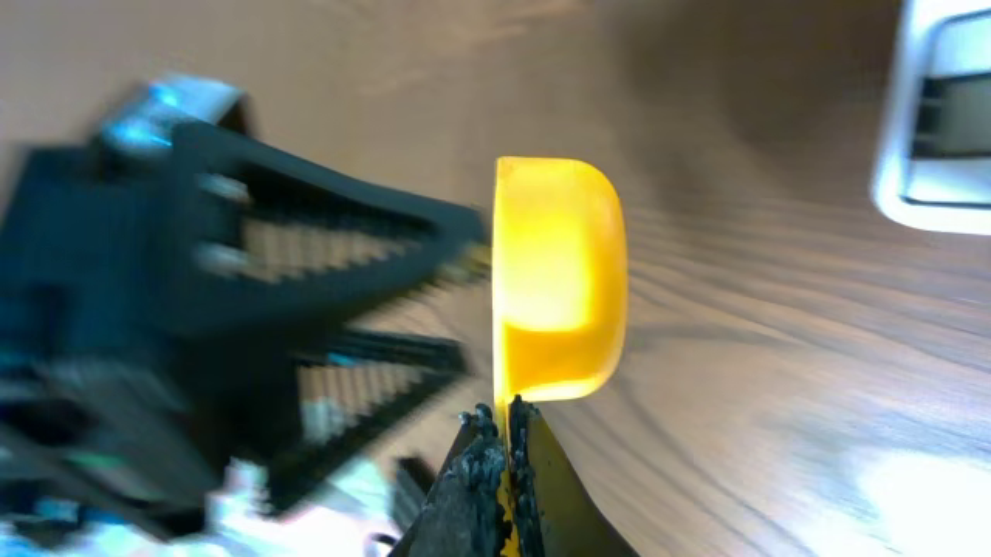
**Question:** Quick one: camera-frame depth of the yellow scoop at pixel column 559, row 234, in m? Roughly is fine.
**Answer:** Approx. 0.10 m.

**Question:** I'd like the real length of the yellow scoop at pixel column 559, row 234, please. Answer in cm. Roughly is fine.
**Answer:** Approx. 5 cm.

